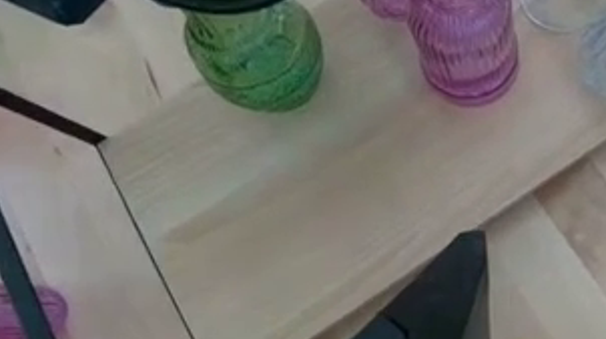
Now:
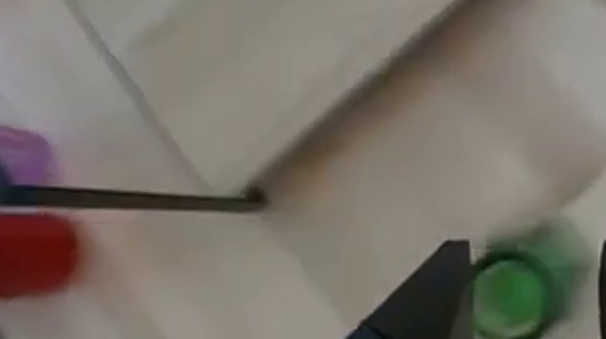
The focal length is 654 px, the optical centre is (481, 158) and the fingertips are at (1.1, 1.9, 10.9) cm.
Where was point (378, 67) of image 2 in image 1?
[386, 287]
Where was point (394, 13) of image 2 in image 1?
[403, 243]
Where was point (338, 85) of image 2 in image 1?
[351, 297]
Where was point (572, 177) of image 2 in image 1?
out of view
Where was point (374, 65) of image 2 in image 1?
[383, 286]
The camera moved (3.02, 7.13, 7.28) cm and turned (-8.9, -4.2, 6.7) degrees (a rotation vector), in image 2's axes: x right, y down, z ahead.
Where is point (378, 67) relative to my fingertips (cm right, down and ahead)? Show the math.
Match in image 1: (386, 287)
Lens distortion: small
With the camera's turn undone = (386, 287) rotated by (8.9, 4.2, -6.7) degrees = (445, 191)
Parallax in y = 191 - 67 = 124 px
Pixels from centre = 191 - 158 = 33 px
Depth = (focal length * move down - pixels from centre * move ahead) / parallax = (654 * 7.13 - 33 * 7.28) / 124 = (4663.02 - 240.24) / 124 = 4422.78 / 124 = 35.7 cm
Right of the camera = (x - centre x) * depth / focal length = (378 - 481) * 35.7 / 654 = -5.6 cm
Down from the camera = (y - centre y) * depth / focal length = (67 - 158) * 35.7 / 654 = -5.0 cm
From the fingertips = (right, down, depth) - fingertips = (-5.6, -5.0, 35.7) - (1.1, 1.9, 10.9) = (-6.7, -6.9, 24.8) cm
Would closing now pinch that exact spot? no
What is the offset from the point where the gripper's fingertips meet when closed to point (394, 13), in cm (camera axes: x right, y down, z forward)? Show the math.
Match in image 1: (403, 243)
Lens distortion: small
With the camera's turn undone = (403, 243) rotated by (8.9, 4.2, -6.7) degrees = (456, 147)
Parallax in y = 147 - 13 = 134 px
Pixels from centre = 147 - 158 = -11 px
Depth = (focal length * move down - pixels from centre * move ahead) / parallax = (654 * 7.13 - (-11) * 7.28) / 134 = (4663.02 - (-80.08)) / 134 = 4743.1 / 134 = 35.4 cm
Right of the camera = (x - centre x) * depth / focal length = (394 - 481) * 35.4 / 654 = -4.7 cm
Down from the camera = (y - centre y) * depth / focal length = (13 - 158) * 35.4 / 654 = -7.8 cm
From the fingertips = (right, down, depth) - fingertips = (-4.7, -7.8, 35.4) - (1.1, 1.9, 10.9) = (-5.8, -9.7, 24.5) cm
Would closing now pinch that exact spot? no
